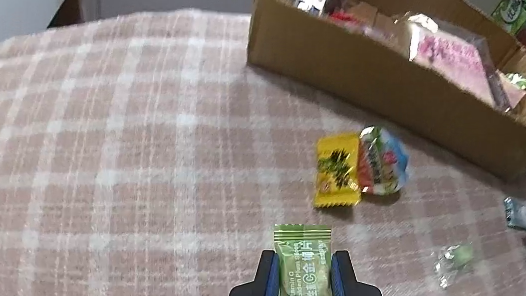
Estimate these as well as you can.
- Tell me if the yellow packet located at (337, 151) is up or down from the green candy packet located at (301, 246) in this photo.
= up
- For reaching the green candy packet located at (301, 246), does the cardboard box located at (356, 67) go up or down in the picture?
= down
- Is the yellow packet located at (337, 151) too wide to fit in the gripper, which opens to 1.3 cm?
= yes
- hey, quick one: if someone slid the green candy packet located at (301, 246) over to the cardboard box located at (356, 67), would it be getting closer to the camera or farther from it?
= farther
